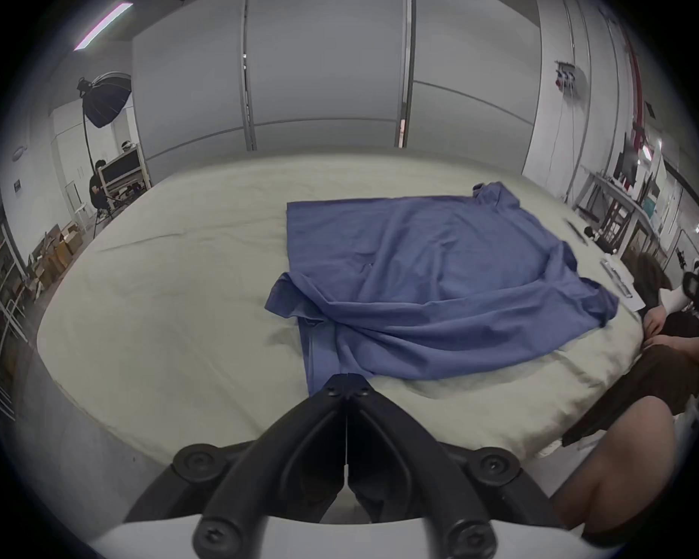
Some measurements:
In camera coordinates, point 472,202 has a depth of seventeen inches.
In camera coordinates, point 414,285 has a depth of ten inches.
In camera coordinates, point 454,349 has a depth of seven inches.
